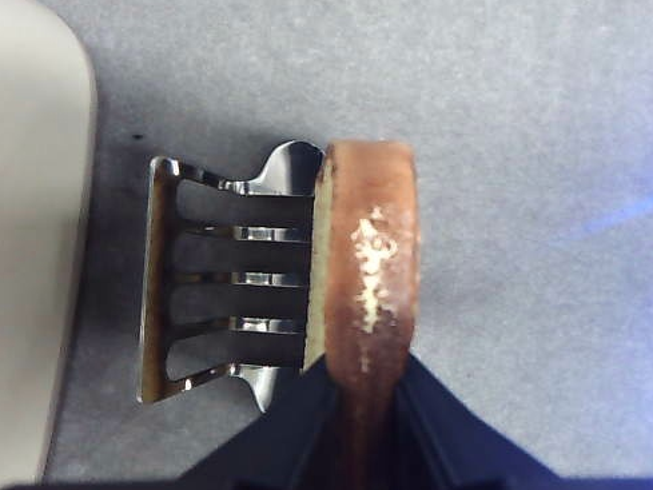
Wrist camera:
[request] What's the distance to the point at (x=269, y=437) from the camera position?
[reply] 3.6 in
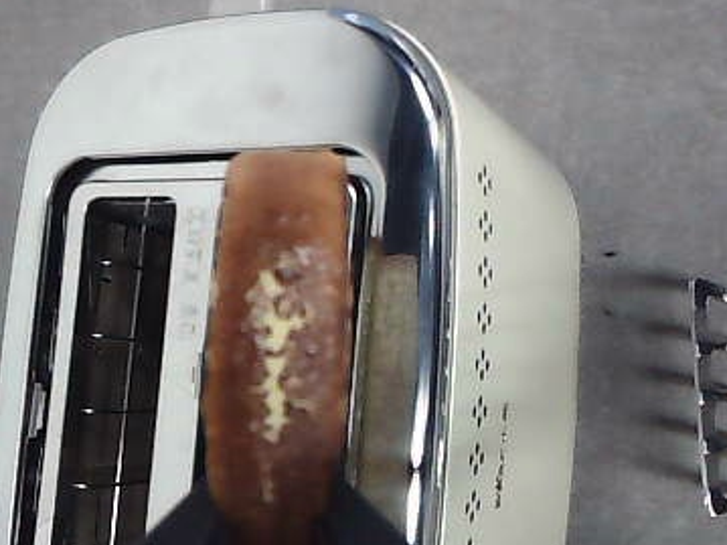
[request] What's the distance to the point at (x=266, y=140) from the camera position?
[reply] 10.5 in
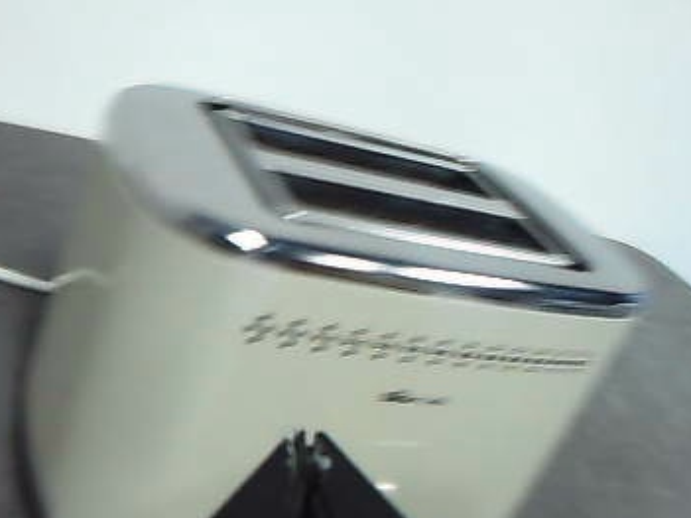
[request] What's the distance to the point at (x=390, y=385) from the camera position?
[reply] 14.0 in
